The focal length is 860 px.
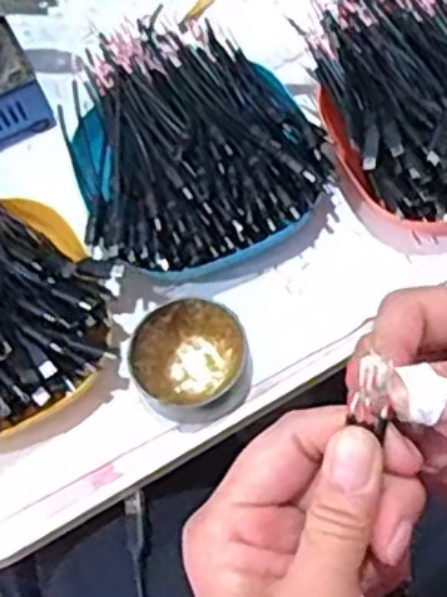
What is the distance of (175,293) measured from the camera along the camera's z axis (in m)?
0.512

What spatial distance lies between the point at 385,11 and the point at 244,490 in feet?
1.149

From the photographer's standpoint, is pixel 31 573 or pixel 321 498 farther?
pixel 31 573

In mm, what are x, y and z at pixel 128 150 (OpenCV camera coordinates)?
(-53, -83, 499)

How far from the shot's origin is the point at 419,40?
1.639ft

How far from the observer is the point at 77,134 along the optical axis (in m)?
0.531

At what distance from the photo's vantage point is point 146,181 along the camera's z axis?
482 mm

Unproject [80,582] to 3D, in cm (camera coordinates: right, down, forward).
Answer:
(-8.0, 16.1, 49.4)

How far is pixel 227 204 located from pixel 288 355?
0.090 metres

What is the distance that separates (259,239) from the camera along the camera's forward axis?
0.491 m

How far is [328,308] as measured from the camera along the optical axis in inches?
19.29

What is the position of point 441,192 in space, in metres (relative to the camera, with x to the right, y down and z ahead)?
(0.119, -0.058, 0.460)

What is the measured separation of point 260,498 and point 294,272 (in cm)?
25.5

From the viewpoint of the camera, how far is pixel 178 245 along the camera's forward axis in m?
0.469

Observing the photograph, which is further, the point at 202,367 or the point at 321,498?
the point at 202,367

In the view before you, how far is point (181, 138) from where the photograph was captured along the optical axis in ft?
1.623

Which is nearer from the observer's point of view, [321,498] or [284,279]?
[321,498]

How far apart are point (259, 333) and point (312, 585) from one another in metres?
0.252

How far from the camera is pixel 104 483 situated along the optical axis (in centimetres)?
46.3

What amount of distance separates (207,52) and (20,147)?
137 millimetres

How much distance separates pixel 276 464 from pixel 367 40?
322mm
